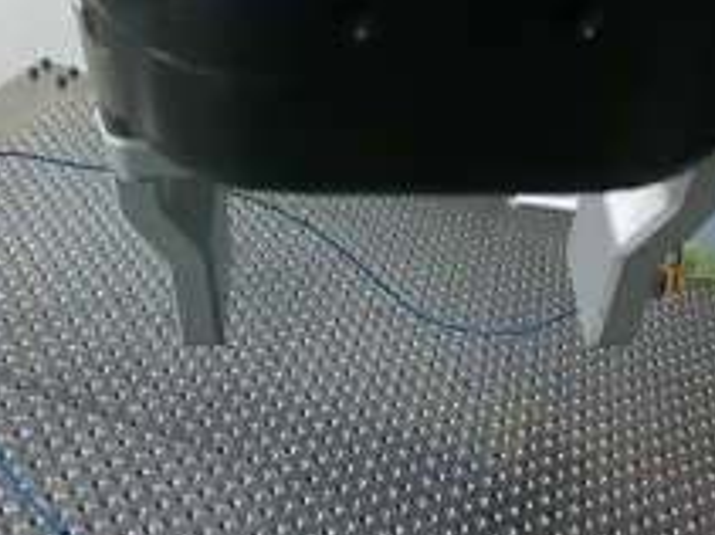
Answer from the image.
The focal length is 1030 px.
camera depth of the point at (479,364) (centimetres): 81
depth at the point at (303,259) (centimetres): 88
the point at (282,353) camera distance (centimetres): 76
viewer distance to the point at (191,526) (centimetres): 60
range to the point at (550,424) (centimetres): 76
the point at (59,99) depth estimate (centimetres): 103
the point at (516,225) depth value (centimetres): 102
